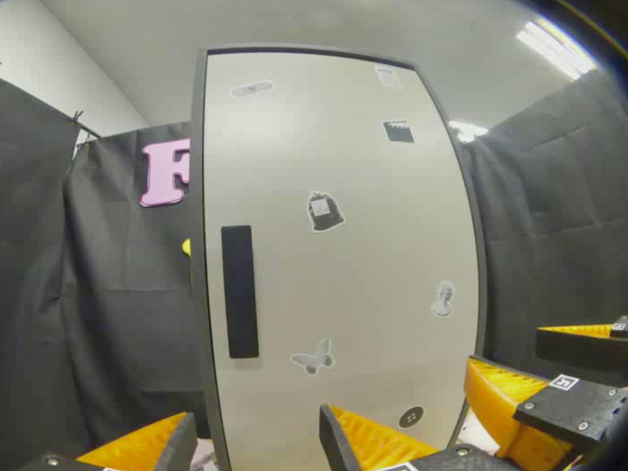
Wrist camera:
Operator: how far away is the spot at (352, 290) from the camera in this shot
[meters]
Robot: 0.324 meters
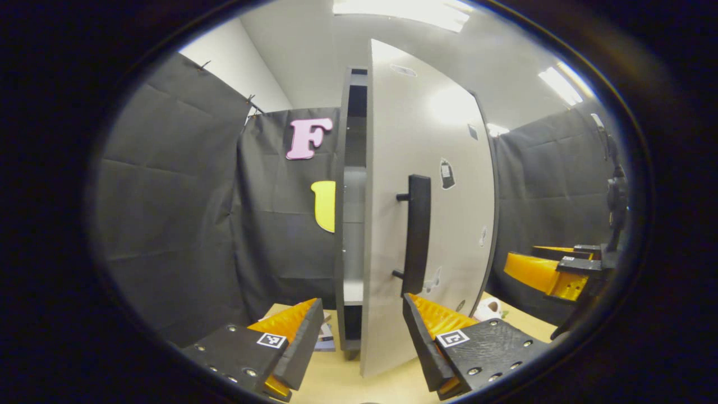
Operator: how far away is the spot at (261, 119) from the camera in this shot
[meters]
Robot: 1.016 meters
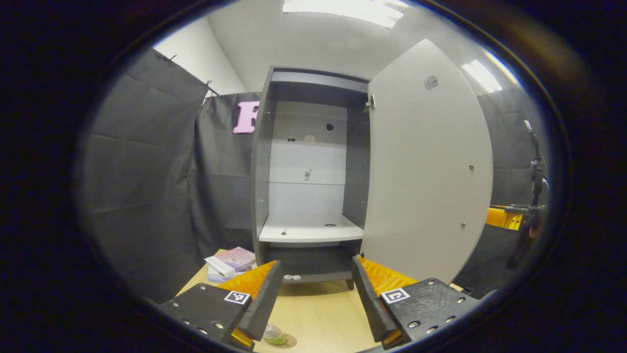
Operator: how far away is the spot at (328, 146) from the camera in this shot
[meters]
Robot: 0.750 meters
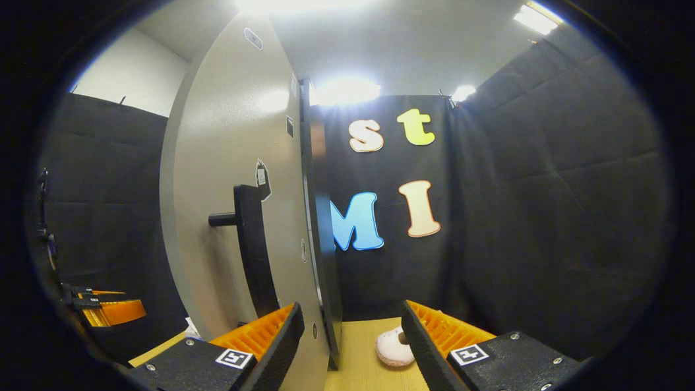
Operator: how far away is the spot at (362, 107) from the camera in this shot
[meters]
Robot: 1.225 meters
